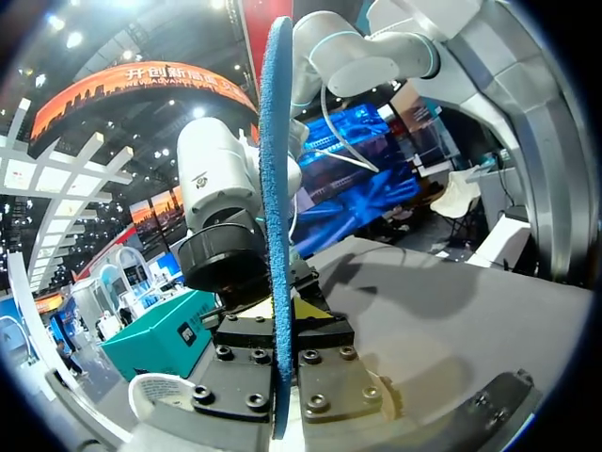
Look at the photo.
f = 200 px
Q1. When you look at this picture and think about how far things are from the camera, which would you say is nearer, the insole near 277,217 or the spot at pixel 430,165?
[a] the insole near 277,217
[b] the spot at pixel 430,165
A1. [a] the insole near 277,217

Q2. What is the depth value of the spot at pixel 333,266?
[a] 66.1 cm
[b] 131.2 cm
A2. [a] 66.1 cm

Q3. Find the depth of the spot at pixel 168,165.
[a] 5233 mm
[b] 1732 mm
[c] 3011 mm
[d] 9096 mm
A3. [a] 5233 mm

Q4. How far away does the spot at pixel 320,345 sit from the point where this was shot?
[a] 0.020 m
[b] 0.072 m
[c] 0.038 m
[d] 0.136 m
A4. [b] 0.072 m

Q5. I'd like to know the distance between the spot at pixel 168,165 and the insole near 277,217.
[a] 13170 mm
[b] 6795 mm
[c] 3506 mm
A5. [b] 6795 mm

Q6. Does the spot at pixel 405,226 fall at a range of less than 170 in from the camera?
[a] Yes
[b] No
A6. [a] Yes

